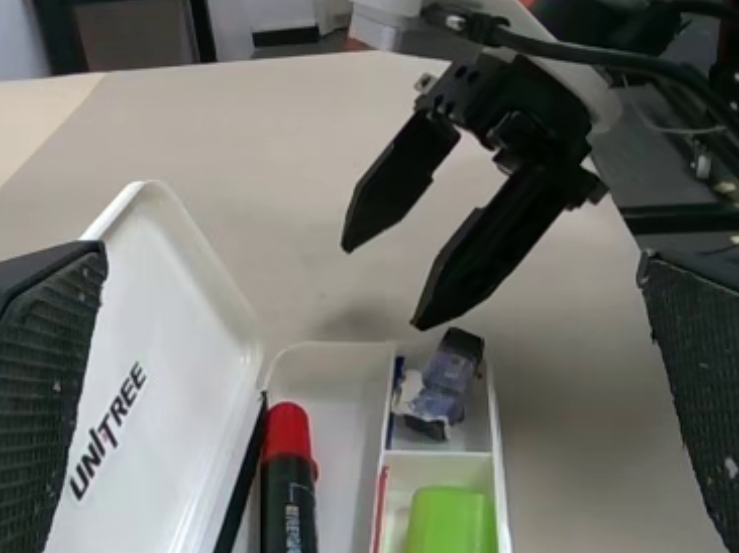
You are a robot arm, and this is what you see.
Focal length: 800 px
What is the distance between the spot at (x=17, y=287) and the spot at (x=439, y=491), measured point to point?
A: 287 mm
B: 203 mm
B
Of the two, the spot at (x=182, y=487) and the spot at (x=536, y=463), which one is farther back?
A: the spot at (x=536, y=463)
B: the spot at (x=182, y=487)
A
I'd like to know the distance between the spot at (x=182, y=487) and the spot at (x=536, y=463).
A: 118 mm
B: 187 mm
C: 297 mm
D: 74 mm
A
